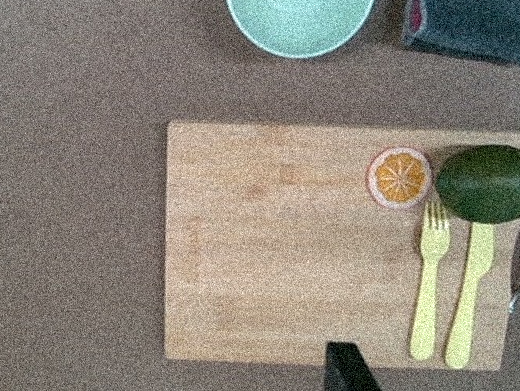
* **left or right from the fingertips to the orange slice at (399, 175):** right
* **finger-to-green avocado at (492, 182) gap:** 16 inches
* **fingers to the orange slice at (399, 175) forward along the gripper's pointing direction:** 15 inches
